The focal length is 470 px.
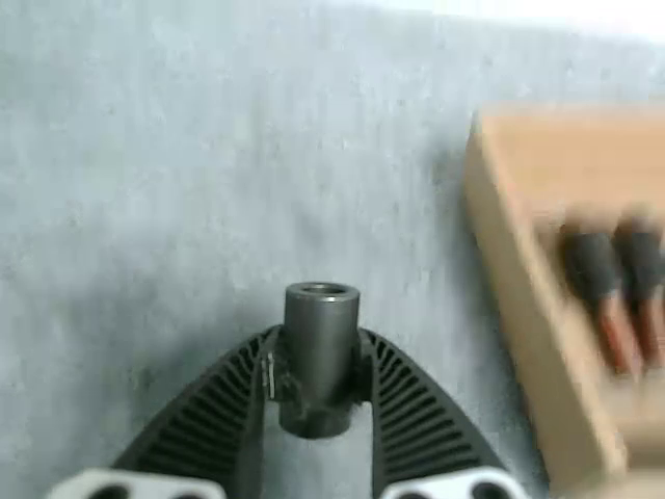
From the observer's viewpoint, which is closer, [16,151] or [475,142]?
[475,142]

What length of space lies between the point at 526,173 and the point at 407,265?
0.280 ft

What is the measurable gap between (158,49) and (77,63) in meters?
0.053

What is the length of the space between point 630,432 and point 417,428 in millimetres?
124

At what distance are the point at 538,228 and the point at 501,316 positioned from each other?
62 mm

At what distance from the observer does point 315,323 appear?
11.3 centimetres

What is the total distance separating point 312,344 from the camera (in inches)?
4.46

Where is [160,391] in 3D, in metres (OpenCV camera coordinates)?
(-0.068, 0.052, 0.175)

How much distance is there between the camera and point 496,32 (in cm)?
36.4

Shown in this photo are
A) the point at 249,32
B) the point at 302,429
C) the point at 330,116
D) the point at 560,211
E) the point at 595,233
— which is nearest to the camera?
the point at 302,429

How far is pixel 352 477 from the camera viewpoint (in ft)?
0.520

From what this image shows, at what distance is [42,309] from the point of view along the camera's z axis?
0.639ft

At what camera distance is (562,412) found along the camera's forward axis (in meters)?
0.148

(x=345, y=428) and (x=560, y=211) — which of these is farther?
(x=560, y=211)

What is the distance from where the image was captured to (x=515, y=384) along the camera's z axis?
0.183 m

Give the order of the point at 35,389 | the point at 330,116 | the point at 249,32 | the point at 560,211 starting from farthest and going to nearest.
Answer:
the point at 249,32
the point at 330,116
the point at 560,211
the point at 35,389

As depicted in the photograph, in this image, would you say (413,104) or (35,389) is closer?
(35,389)

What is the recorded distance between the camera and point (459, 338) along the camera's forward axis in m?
0.195

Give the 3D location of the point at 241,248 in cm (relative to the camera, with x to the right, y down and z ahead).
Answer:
(-4.8, -0.1, 21.9)

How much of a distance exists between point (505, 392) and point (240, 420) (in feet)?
0.403

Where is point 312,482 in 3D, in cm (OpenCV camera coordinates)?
(-1.1, 7.8, 15.7)

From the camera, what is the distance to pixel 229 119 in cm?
28.2

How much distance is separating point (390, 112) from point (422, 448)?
24.0 centimetres
